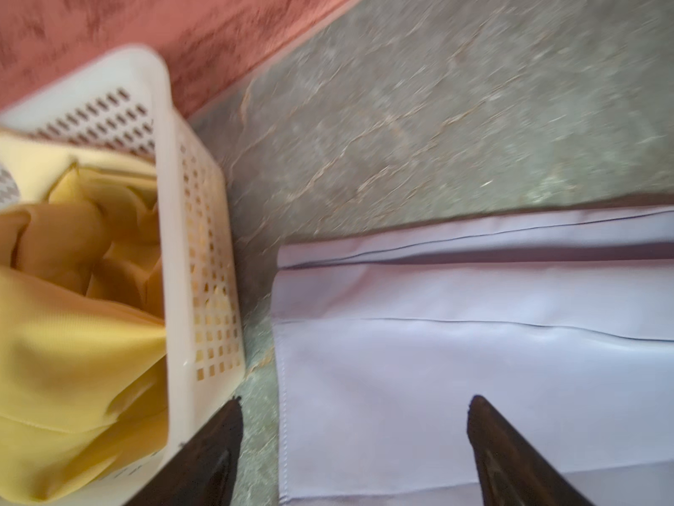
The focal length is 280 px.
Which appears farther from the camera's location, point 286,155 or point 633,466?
point 286,155

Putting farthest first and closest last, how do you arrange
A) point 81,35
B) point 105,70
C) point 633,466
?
point 81,35 > point 105,70 > point 633,466

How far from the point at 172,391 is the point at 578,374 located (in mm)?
242

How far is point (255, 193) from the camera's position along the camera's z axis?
282 mm

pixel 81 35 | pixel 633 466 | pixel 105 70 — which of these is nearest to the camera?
pixel 633 466

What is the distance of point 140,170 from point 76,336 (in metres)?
0.138

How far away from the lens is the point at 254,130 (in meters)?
0.295

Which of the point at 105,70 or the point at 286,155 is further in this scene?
the point at 286,155

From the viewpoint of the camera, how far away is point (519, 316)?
191mm

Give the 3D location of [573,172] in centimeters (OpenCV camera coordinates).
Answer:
(17.2, -5.5, 19.4)

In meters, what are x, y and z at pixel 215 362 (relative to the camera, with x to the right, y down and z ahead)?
(-0.082, 0.070, 0.202)

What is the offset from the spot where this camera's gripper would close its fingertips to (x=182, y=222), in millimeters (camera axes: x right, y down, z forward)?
(-95, -66, 75)

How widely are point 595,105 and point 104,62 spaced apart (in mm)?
352

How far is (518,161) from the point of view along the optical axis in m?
0.207

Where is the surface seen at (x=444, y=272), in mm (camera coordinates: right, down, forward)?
(83, 14, 213)

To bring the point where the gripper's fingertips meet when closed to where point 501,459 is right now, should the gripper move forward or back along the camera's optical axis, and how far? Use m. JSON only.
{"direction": "back", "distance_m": 0.023}

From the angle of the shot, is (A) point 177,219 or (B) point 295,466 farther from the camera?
(B) point 295,466

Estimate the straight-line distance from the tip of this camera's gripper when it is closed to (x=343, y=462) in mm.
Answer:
158

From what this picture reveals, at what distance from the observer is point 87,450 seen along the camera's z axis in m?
0.169

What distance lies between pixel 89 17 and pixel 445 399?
39.3 centimetres

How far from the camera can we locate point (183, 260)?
0.539ft

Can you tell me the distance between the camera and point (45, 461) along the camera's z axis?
15.0 centimetres

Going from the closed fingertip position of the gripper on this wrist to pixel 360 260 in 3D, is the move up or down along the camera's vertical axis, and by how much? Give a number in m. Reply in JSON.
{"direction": "up", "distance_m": 0.044}

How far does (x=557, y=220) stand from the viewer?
193 mm

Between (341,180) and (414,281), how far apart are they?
0.105m

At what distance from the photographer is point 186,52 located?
0.291 m

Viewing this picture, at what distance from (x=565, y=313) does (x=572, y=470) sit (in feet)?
0.300
